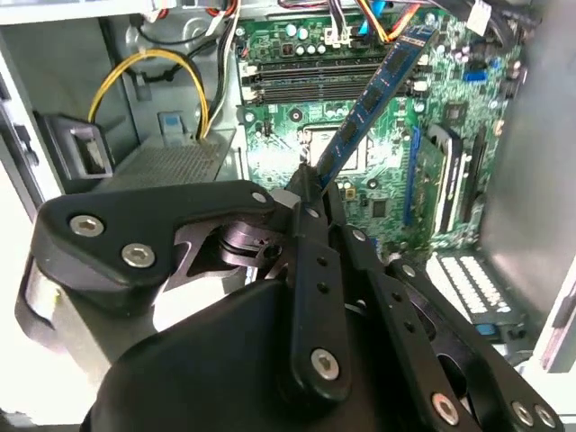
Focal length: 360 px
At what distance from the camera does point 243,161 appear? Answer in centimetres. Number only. 35.8
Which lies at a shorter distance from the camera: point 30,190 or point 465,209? point 30,190
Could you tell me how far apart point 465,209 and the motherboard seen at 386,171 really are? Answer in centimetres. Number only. 9.7
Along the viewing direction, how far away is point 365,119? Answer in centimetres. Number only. 15.1
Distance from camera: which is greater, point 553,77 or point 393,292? point 553,77
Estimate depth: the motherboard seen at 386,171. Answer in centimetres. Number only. 36.0
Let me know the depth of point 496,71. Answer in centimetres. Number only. 30.8
